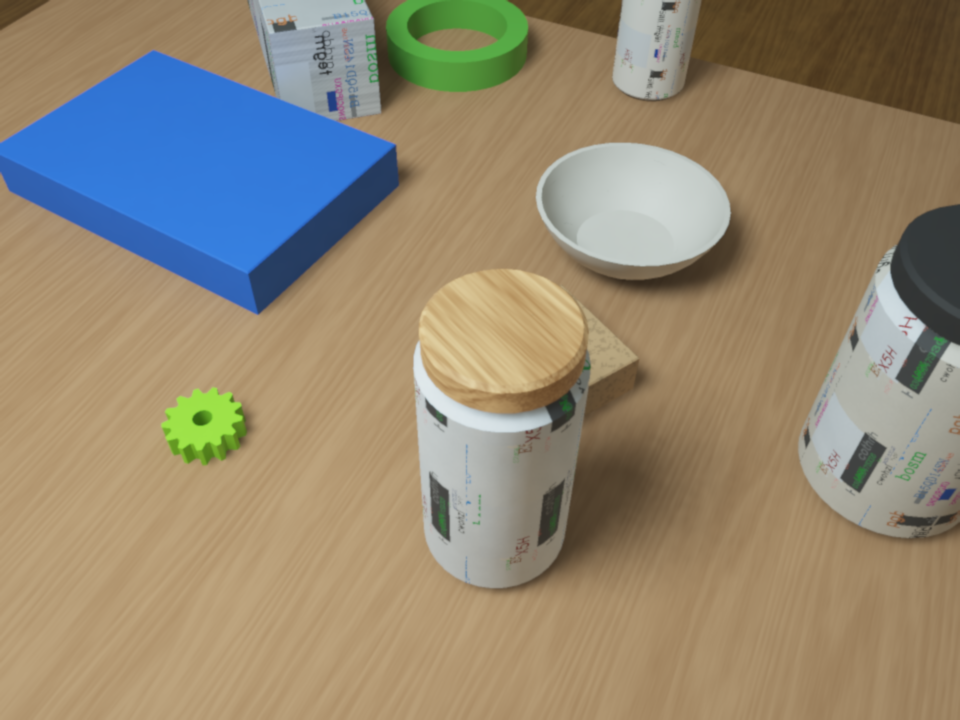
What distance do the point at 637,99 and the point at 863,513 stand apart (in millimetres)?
365

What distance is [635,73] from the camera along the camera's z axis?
0.644 m

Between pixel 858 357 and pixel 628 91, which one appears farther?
pixel 628 91

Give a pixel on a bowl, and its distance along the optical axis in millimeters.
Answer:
[632, 209], 572 millimeters

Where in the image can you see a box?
(202, 176)

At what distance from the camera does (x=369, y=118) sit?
0.643 meters

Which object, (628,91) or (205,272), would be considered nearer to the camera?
(205,272)

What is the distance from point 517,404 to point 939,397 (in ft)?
0.561

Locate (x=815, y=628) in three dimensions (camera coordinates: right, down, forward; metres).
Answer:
(0.146, 0.117, 0.394)

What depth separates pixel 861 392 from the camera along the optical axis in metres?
0.381

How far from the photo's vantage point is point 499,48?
0.662 m

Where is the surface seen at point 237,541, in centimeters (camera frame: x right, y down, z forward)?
(-11.2, 8.4, 41.8)

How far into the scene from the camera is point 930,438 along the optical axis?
366 mm

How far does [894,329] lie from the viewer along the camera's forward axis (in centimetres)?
35.1

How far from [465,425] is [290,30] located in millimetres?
374

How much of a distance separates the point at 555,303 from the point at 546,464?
0.196 ft

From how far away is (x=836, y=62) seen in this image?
73.88 inches

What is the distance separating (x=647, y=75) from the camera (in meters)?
0.642

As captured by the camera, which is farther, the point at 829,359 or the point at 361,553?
the point at 829,359
